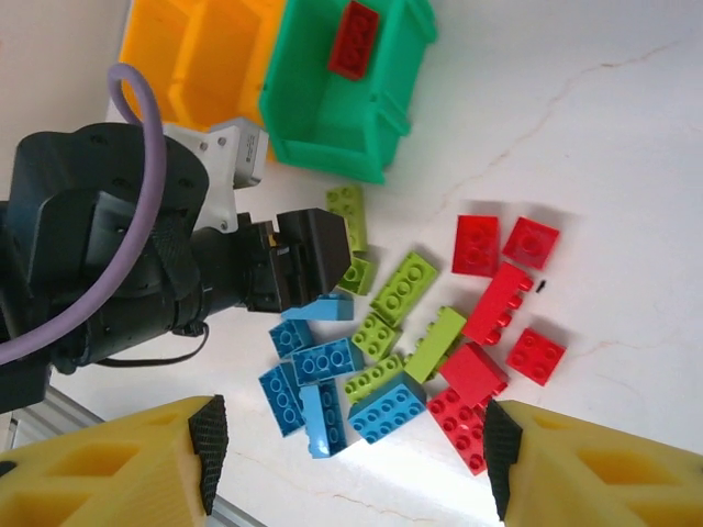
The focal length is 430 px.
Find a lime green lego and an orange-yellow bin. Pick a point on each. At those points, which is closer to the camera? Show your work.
Lime green lego: at (415, 275), depth ≈ 37.7 cm
Orange-yellow bin: at (201, 52), depth ≈ 45.3 cm
Comparison: 37.7 < 45.3
Closer to the camera: lime green lego
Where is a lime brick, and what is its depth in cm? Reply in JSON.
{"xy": [379, 373], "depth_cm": 37.8}
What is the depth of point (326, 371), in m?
0.402
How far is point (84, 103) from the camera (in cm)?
69.8
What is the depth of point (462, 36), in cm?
38.6
